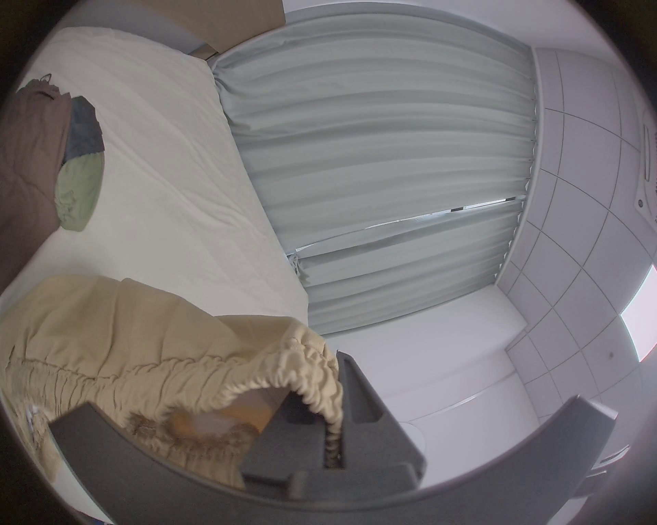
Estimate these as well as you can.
- What's the extra depth of point (x=377, y=250) beyond point (x=178, y=190) (m)? Just the number.
= 1.00
- Estimate, in the real 3D scene, the distance from point (x=417, y=238) to point (x=377, y=250). [m] Just the number.
= 0.36
- Work out which of point (x=288, y=156) and point (x=397, y=369) is closer to the camera.
= point (x=288, y=156)
- What is the distance between the camera and point (x=417, y=238) (m)? Just the number.
= 1.37
- camera to point (x=376, y=270) distance pls
[m] Just the number.
= 1.57
- How far into the scene is point (x=313, y=253), counting from the camera (m)? Just the number.
= 1.44
- Please give distance of point (x=397, y=369) from point (x=376, y=270). [m] Just the number.
= 1.24
